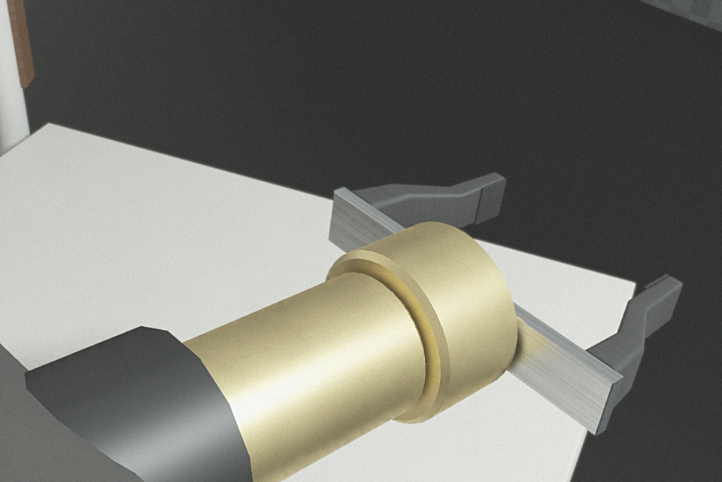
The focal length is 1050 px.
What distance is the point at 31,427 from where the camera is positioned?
0.800 feet

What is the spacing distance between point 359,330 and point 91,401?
0.289ft

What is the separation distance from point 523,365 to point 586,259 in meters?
1.62

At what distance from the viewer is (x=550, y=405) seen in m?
0.65

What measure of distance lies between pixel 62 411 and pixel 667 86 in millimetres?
2451

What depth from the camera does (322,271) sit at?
75.5 cm

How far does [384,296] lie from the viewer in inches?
12.99

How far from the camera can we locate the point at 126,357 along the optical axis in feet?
0.91

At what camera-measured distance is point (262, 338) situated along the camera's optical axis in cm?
30.4

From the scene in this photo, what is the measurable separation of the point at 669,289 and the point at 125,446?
214mm

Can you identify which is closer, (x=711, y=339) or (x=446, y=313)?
(x=446, y=313)

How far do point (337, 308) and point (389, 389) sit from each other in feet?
0.10

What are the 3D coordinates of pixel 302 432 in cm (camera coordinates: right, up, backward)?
(-1.7, -5.5, -30.0)

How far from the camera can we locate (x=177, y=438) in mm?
265

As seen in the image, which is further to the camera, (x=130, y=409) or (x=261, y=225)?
(x=261, y=225)

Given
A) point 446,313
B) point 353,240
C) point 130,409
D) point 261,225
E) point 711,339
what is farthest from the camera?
point 711,339

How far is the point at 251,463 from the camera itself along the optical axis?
289mm

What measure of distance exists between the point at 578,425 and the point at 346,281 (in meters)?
0.35

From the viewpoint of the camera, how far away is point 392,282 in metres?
0.34

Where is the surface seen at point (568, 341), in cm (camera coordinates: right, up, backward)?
(6.8, -3.3, -34.4)

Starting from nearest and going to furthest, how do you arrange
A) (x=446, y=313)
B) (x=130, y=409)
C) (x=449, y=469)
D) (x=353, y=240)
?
1. (x=130, y=409)
2. (x=446, y=313)
3. (x=353, y=240)
4. (x=449, y=469)

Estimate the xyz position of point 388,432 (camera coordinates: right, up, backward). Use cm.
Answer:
(1.6, -11.5, -62.8)

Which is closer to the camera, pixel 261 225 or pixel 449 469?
pixel 449 469
